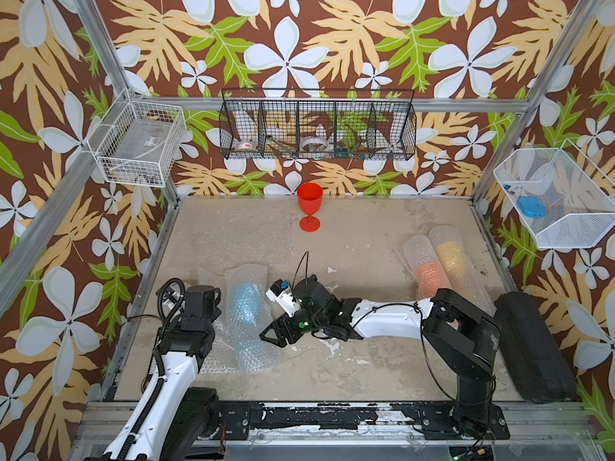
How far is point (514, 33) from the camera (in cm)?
81.3
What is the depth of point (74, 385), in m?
0.735
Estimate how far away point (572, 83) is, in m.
0.816
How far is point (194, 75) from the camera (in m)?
0.898
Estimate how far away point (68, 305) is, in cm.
72.3
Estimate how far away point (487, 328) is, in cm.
50.7
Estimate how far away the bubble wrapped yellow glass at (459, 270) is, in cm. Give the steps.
Real span ≈ 9.5 cm
Edges: (444, 277), (474, 263)
Span in the image = sqrt((474 - 444)^2 + (277 - 263)^2) = 33 px
Focal length ≈ 320 px
Depth = focal length * real span / span in the image = 320 * 9.5 / 33 = 92.1 cm
